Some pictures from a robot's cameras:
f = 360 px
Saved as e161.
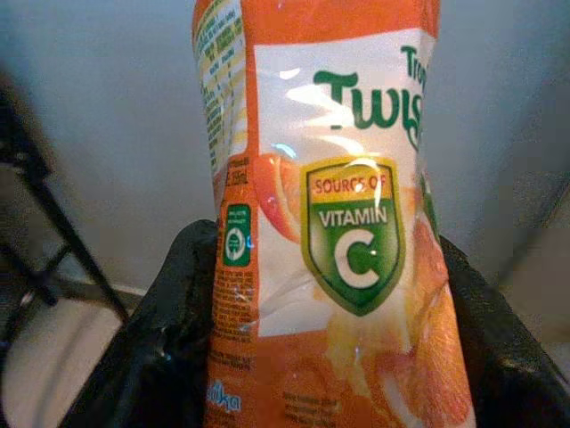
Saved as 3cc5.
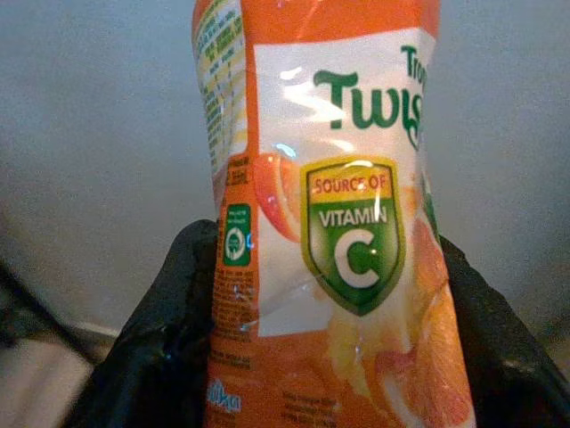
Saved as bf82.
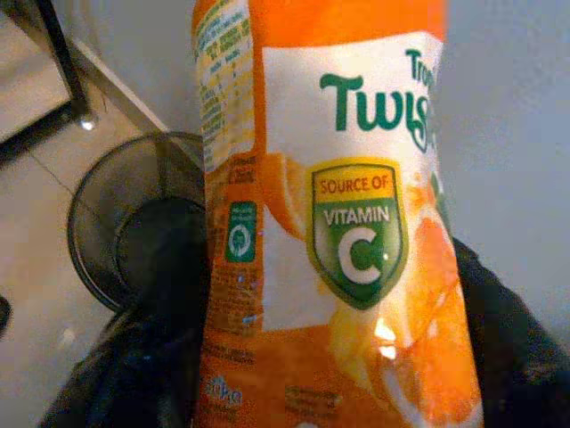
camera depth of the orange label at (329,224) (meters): 0.058
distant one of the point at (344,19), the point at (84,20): point at (84,20)
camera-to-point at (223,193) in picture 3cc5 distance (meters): 0.068
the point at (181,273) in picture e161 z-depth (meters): 0.069
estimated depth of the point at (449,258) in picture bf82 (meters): 0.066
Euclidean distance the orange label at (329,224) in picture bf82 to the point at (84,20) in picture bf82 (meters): 0.645
